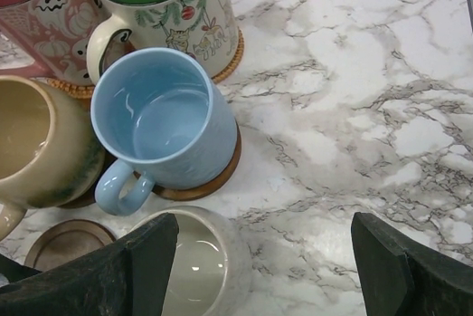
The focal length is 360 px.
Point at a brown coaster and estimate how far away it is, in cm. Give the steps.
Position in the image: (70, 239)
Edge pixels: (25, 259), (101, 226)
Span in pixels = √((101 - 25)² + (259 - 226)²) = 83 px
True span ≈ 7.4 cm
Depth = focal length · true span / span in pixels = 360 · 7.4 / 83 = 32.1 cm
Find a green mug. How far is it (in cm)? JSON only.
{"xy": [163, 1], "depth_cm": 25.5}
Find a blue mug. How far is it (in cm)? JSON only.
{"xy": [163, 119], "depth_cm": 34.1}
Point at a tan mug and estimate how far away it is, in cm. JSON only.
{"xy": [46, 151], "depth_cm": 25.1}
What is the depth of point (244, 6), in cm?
39.3
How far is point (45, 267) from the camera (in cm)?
31.6
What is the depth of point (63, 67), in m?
0.319
